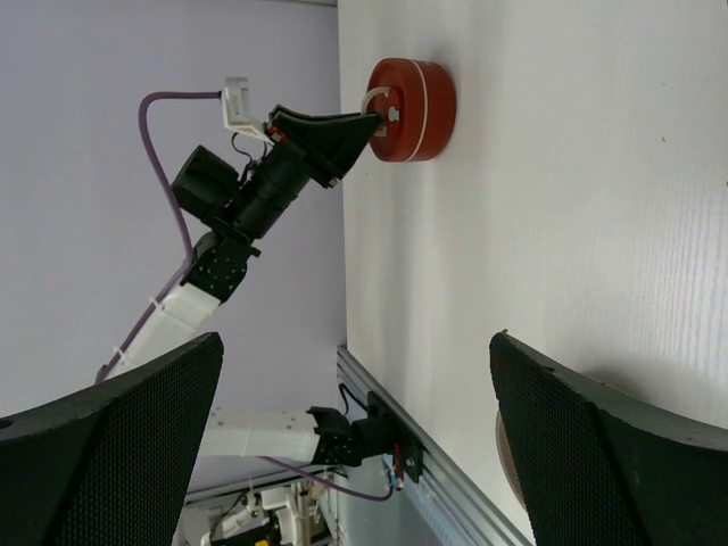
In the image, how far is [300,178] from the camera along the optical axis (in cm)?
50.0

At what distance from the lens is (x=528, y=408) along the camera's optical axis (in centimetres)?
11.4

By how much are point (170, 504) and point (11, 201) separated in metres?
0.866

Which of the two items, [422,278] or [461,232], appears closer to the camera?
[461,232]

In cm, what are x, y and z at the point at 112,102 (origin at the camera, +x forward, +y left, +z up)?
(77.3, 44.1, 30.5)

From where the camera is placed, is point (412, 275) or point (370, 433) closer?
point (412, 275)

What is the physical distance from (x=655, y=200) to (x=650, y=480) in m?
0.284

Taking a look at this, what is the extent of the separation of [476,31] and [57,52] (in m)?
0.695

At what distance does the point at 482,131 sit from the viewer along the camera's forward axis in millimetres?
456

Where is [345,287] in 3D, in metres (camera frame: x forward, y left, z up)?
(0.999, 0.042, -0.023)

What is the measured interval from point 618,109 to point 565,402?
0.295 meters

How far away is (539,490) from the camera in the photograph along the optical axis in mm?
106

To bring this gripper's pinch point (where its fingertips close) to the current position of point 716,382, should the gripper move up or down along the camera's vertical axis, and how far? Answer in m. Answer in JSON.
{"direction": "down", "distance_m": 0.044}

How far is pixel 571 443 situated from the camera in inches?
3.58

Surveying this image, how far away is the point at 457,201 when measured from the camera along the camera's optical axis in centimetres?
51.2

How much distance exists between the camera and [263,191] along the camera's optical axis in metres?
0.500

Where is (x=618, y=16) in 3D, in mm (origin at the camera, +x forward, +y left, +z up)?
(304, -176, 180)

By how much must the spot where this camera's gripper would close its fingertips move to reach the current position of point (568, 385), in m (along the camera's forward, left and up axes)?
(-0.052, -0.049, -0.004)

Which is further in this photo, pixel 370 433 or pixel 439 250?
pixel 370 433

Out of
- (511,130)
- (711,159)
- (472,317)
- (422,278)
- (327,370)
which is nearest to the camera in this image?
(711,159)

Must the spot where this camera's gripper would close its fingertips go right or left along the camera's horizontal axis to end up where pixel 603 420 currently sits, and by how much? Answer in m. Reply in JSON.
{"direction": "right", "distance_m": 0.047}

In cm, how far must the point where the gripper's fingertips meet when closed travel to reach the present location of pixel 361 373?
75.0

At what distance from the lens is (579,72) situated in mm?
339

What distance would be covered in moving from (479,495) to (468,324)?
0.678ft

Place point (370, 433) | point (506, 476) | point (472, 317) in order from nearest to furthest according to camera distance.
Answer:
1. point (506, 476)
2. point (472, 317)
3. point (370, 433)

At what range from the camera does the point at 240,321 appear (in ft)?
3.064

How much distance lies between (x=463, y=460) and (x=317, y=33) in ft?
2.638
